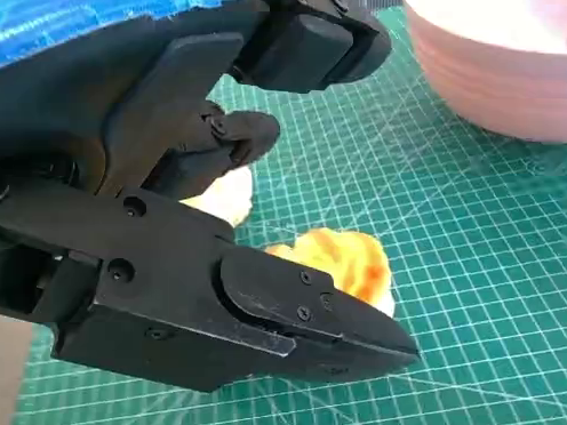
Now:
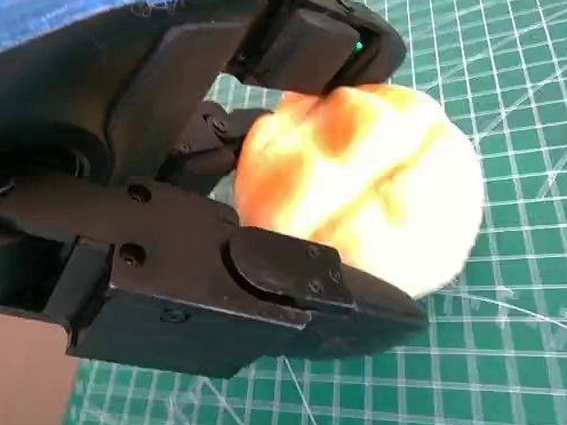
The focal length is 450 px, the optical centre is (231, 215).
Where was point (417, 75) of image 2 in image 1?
hidden
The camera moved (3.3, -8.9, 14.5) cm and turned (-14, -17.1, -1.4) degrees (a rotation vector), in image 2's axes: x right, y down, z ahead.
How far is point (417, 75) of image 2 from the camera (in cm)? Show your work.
Same point in image 1: hidden, so can't triangulate
Estimated depth ≈ 18.0 cm
